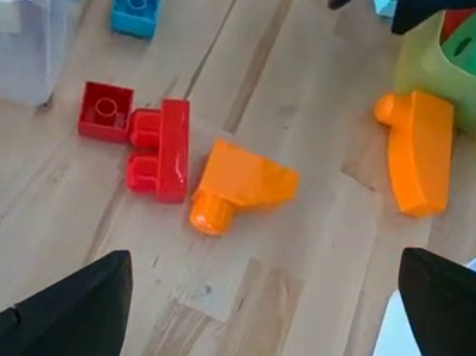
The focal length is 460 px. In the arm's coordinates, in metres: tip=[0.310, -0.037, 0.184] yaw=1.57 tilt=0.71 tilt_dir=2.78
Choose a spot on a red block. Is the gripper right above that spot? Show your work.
Red block: at (159, 125)
Going straight down, the gripper lands at: (156, 307)
Offset right in the picture ≈ -0.006 m
Offset up in the picture ≈ 0.116 m
Picture right, in the arm's axes = (cos(yaw), sin(yaw)) = (cos(1.57), sin(1.57)) = (0.001, 1.000)
Picture up, in the arm's axes = (-sin(yaw), cos(yaw)) = (-1.000, 0.001)
Move = offset right · picture right + offset up · picture up = -0.006 · (0.001, 1.000) + 0.116 · (-1.000, 0.001) = (-0.116, -0.006) m
Target = tip + move = (0.310, -0.037) + (-0.116, -0.006) = (0.194, -0.043) m
Distance to move = √((-0.116)² + (-0.006)²) = 0.116 m
Lined up (within 0.02 m)? 0.116 ≥ 0.02, so no
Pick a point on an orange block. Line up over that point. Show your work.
Orange block: at (416, 113)
Going straight down, the gripper lands at: (156, 307)
Offset right in the picture ≈ 0.193 m
Offset up in the picture ≈ 0.149 m
Picture right, in the arm's axes = (cos(yaw), sin(yaw)) = (cos(1.57), sin(1.57)) = (0.001, 1.000)
Picture up, in the arm's axes = (-sin(yaw), cos(yaw)) = (-1.000, 0.001)
Move = offset right · picture right + offset up · picture up = 0.193 · (0.001, 1.000) + 0.149 · (-1.000, 0.001) = (-0.149, 0.193) m
Target = tip + move = (0.310, -0.037) + (-0.149, 0.193) = (0.161, 0.156) m
Distance to move = √((-0.149)² + 0.193²) = 0.244 m
Lined up already (within 0.02 m)? 0.244 ≥ 0.02, so no
